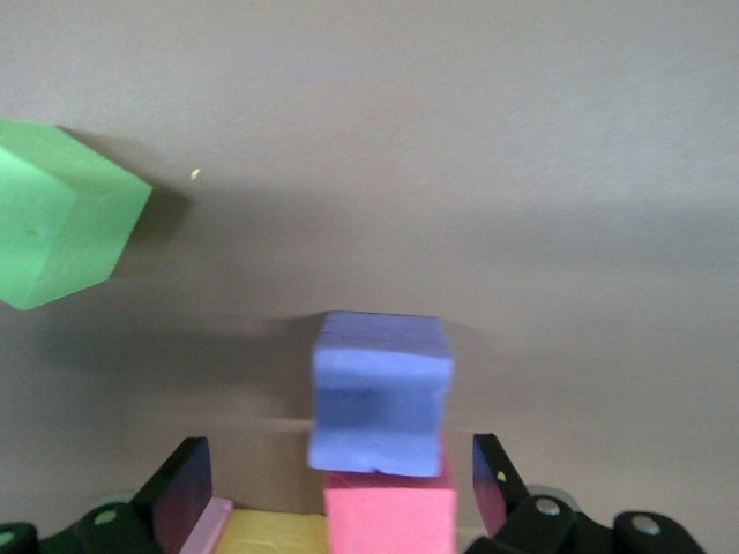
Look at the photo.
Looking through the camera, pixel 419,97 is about 22 cm away.
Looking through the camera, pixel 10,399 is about 27 cm away.
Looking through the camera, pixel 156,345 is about 25 cm away.
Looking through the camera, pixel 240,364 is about 25 cm away.
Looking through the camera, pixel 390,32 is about 21 cm away.
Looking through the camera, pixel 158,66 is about 22 cm away.
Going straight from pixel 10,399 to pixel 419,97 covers 29 cm.
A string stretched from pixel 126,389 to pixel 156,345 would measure 3 cm.
